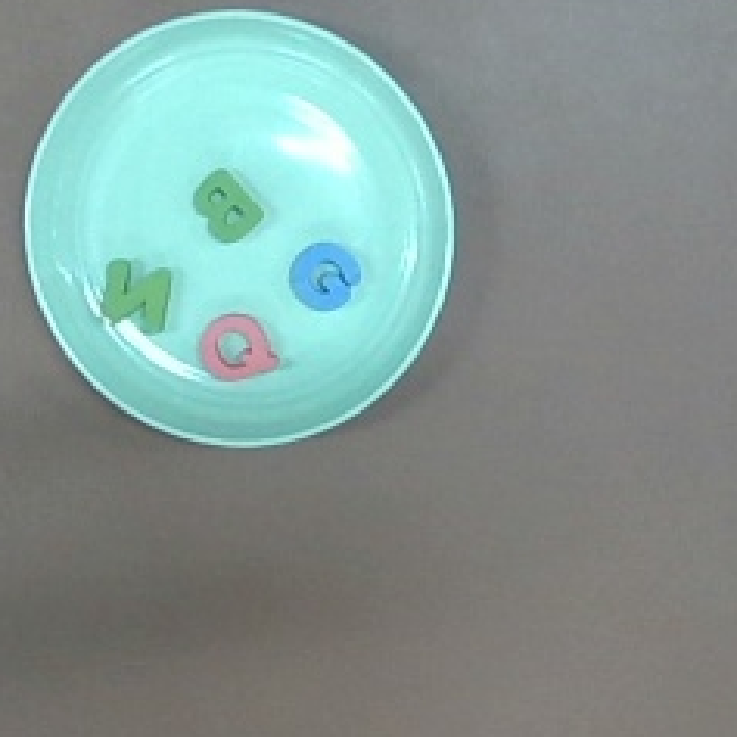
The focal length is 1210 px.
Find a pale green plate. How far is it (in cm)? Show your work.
Position in the image: (241, 200)
Edges: (239, 13), (239, 446)
Size in the image = 446 − 13 = 433 px
Physical size ≈ 19.8 cm
Distance = focal length × physical size ÷ size in the image = 1210 × 19.8 ÷ 433 = 55.3 cm
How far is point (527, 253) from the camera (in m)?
0.576
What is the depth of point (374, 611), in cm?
61.6
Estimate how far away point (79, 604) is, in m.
0.618
